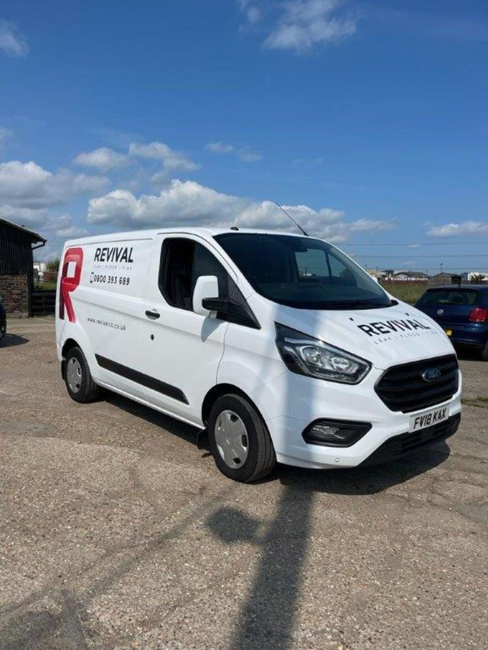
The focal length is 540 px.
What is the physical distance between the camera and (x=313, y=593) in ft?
9.20

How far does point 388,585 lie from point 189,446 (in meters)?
2.48

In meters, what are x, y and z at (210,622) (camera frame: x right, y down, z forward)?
(-0.16, 1.41, 2.56)

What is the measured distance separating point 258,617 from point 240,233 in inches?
121

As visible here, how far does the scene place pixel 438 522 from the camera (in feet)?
11.9

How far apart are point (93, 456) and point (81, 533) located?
4.63 feet

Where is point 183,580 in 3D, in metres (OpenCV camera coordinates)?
(-0.32, 1.36, 2.88)

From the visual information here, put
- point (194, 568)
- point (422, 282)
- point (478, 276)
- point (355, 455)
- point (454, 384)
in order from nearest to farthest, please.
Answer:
point (194, 568)
point (355, 455)
point (454, 384)
point (422, 282)
point (478, 276)

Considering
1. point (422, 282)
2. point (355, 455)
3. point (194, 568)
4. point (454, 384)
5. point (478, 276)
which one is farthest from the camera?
point (478, 276)

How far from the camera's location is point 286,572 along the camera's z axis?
9.79ft

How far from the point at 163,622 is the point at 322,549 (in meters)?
1.10

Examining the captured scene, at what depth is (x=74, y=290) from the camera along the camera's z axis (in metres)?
6.33

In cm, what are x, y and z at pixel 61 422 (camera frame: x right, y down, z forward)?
(-193, 104, 572)

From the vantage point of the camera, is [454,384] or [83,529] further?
[454,384]

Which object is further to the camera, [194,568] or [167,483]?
[167,483]

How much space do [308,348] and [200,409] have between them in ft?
4.00

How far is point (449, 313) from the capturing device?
10727 mm

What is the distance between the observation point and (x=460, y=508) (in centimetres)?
386

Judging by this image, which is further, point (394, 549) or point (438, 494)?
point (438, 494)

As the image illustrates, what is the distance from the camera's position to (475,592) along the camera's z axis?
286 cm

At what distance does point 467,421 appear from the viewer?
6.22 metres

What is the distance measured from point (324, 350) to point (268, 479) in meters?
1.24

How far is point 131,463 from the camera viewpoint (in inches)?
179
